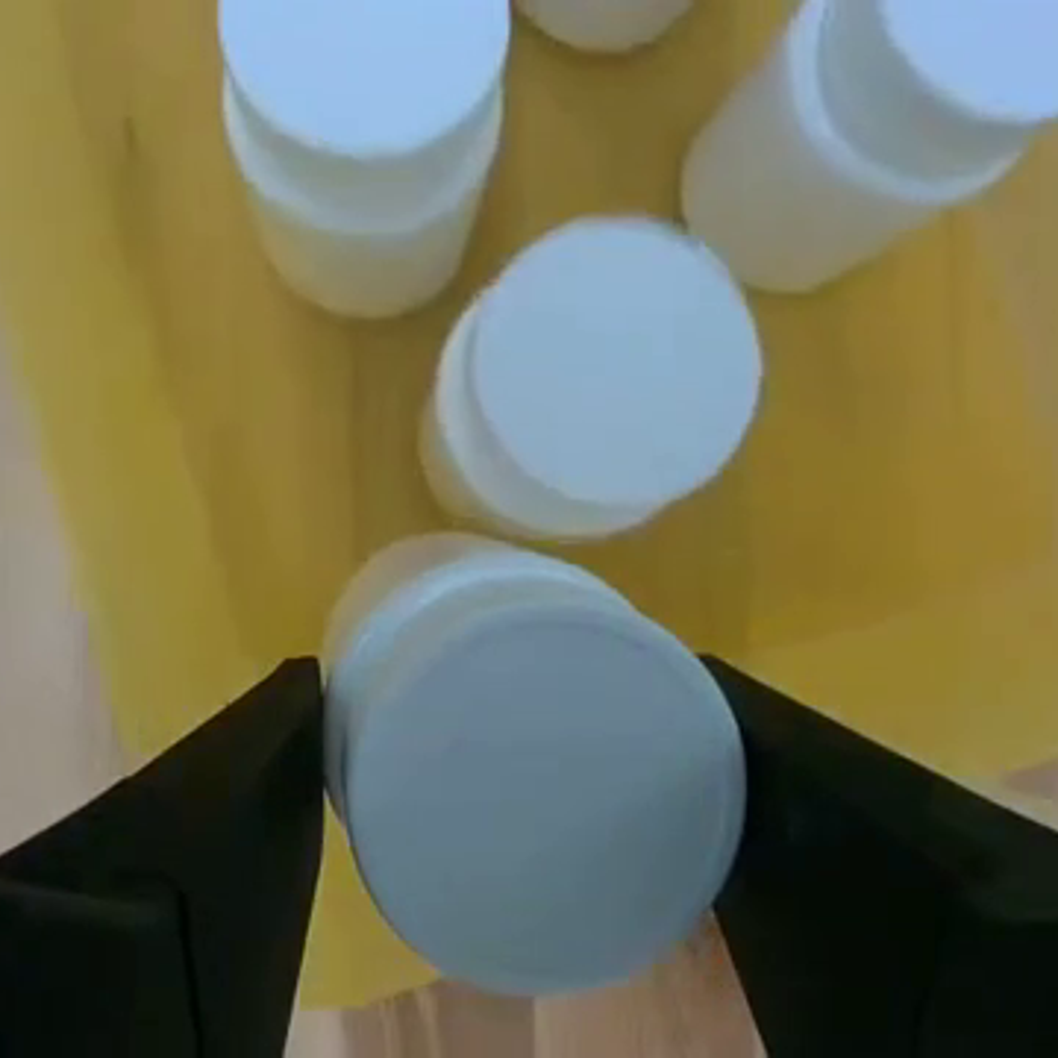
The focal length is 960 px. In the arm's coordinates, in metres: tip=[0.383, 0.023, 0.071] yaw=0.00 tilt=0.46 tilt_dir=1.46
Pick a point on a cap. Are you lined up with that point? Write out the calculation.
Cap: at (368, 733)
Where the gripper would land: (512, 705)
Offset right in the image ≈ -0.016 m
Offset up in the image ≈ -0.001 m
Image right, in the arm's axes = (cos(yaw), sin(yaw)) = (cos(0.00), sin(0.00)) = (1.000, 0.000)
Image up, in the arm's axes = (-sin(yaw), cos(yaw)) = (0.000, 1.000)
Move = offset right · image right + offset up · image up = -0.016 · (1.000, 0.000) + (-0.001) · (0.000, 1.000) = (-0.016, -0.001) m
Target = tip + move = (0.383, 0.023) + (-0.016, -0.001) = (0.367, 0.022) m
Length of the move = √((-0.016)² + (-0.001)²) = 0.016 m
Lined up (within 0.02 m)? 0.016 < 0.02, so yes
